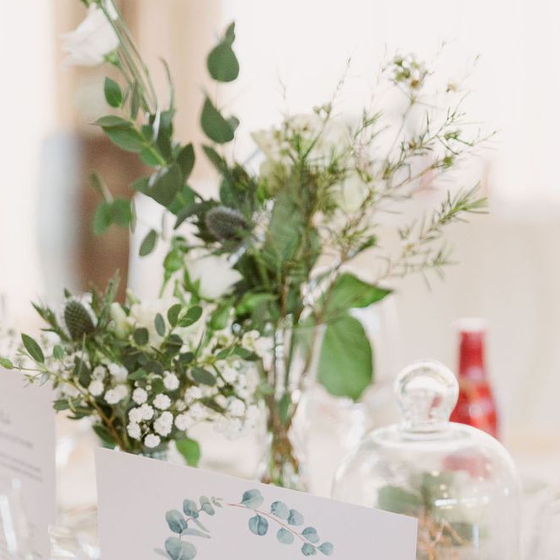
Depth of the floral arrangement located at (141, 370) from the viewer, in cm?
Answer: The range from the camera to the floral arrangement located at (141, 370) is 74.1 cm.
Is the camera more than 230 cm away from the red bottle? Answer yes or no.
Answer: no
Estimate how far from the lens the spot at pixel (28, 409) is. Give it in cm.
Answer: Looking through the camera, the spot at pixel (28, 409) is about 79.8 cm away.
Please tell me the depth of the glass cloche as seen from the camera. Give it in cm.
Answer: The estimated depth of the glass cloche from the camera is 76.6 cm.
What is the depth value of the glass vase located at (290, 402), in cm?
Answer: The depth of the glass vase located at (290, 402) is 85.8 cm.
